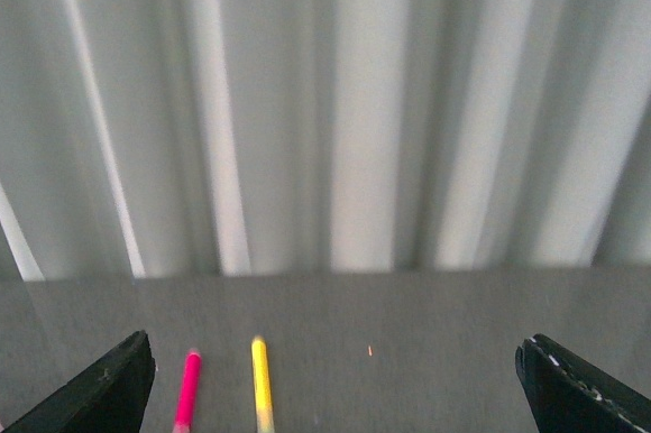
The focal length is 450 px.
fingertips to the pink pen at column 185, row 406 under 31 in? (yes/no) Yes.
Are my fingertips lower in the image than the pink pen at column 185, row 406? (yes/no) No.
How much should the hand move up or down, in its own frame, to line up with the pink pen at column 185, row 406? Down 11.1 in.
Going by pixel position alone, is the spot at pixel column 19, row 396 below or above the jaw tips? Below.
